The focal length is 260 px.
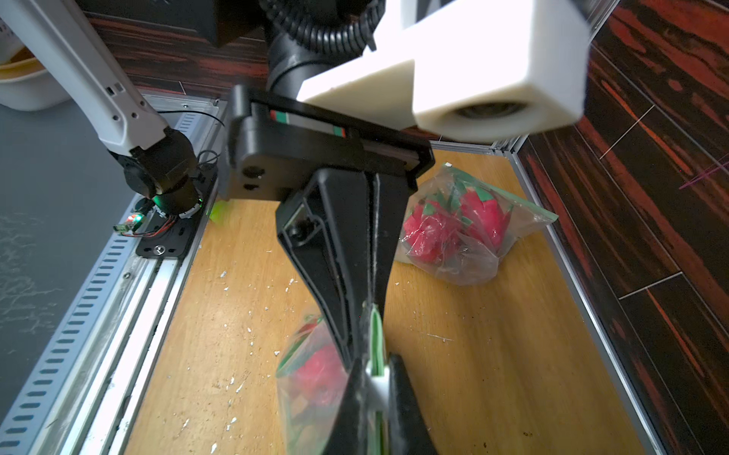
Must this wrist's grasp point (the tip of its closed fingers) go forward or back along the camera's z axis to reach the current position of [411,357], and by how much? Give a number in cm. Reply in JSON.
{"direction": "forward", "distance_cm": 30.0}

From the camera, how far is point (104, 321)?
0.357 metres

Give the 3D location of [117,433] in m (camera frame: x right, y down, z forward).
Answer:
(-0.298, 0.230, 0.302)

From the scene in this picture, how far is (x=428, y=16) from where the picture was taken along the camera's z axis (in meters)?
0.064

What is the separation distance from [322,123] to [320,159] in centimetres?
1.8

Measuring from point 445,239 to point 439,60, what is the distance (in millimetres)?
347

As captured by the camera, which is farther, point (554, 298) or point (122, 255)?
point (554, 298)

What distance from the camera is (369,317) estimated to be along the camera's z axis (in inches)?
3.96

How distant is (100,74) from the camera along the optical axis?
0.277 meters

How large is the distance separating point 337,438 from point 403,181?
0.296ft

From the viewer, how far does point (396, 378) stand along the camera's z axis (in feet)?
0.259

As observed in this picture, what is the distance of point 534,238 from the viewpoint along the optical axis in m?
0.569

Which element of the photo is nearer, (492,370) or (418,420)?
(418,420)

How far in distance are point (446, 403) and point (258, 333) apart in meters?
0.293

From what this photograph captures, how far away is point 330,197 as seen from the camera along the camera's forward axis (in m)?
0.100

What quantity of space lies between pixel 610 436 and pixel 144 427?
0.638 m

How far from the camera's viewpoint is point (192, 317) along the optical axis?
38.0cm

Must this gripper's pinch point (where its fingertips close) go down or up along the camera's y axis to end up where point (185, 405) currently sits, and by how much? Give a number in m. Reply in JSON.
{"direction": "down", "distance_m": 0.164}

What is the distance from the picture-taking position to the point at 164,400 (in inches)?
12.79

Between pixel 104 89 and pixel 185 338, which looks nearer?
pixel 104 89

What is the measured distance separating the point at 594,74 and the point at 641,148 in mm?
189

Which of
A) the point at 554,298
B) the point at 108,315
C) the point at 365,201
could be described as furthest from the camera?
the point at 554,298

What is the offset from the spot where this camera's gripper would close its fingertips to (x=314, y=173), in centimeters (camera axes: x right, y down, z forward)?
(-2.3, -7.0, 0.8)

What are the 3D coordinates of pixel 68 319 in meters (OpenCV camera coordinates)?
(-0.414, 0.121, 0.351)

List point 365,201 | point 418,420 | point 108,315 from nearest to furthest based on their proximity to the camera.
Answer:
1. point 418,420
2. point 365,201
3. point 108,315

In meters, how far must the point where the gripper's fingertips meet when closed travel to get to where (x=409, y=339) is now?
0.343

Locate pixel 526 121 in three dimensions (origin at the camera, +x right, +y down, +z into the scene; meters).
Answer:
(0.039, -0.024, 0.064)
